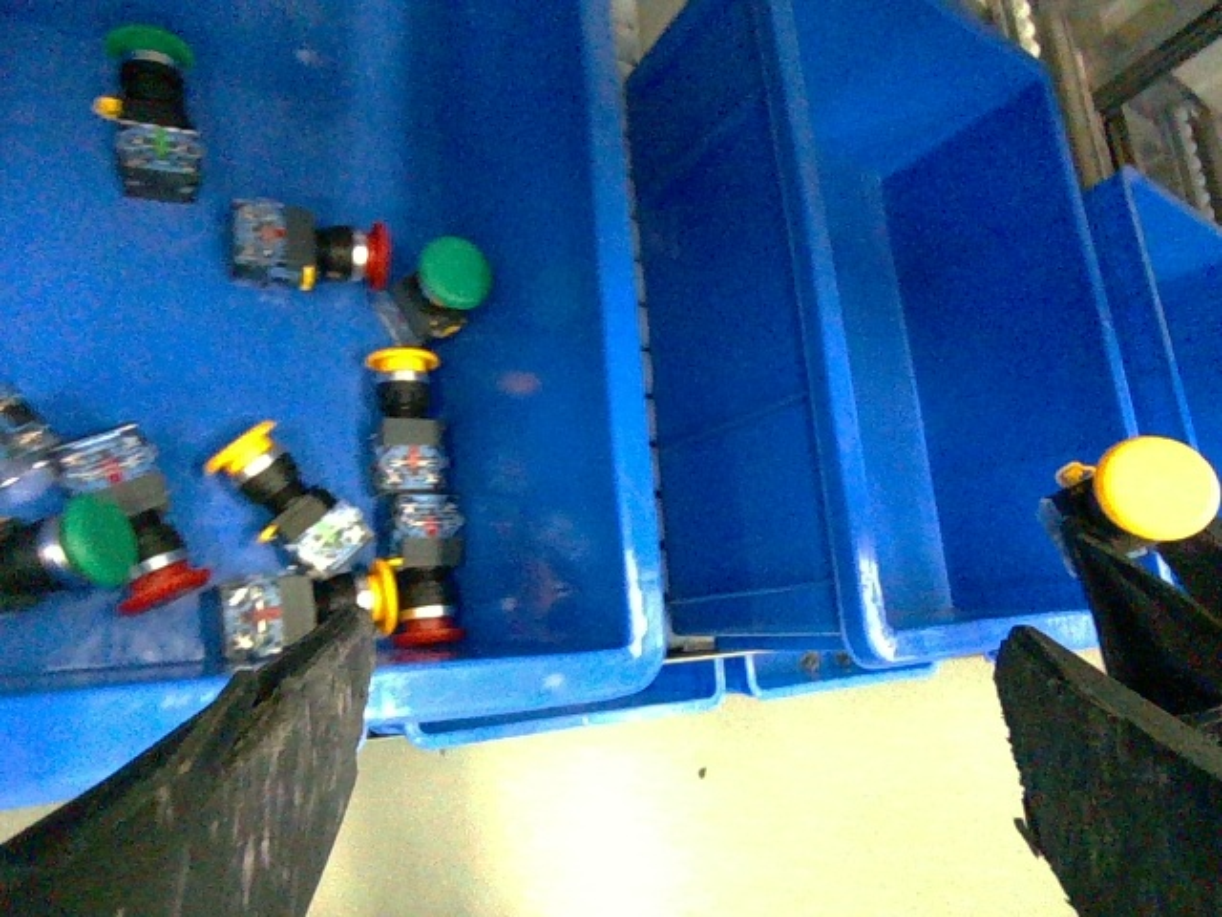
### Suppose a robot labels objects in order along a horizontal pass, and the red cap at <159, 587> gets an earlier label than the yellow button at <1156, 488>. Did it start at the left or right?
Left

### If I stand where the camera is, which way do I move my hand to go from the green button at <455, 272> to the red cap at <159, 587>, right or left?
Left

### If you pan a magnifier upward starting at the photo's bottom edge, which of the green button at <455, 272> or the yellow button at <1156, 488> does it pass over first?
The yellow button

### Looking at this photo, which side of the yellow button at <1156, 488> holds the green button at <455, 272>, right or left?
Left

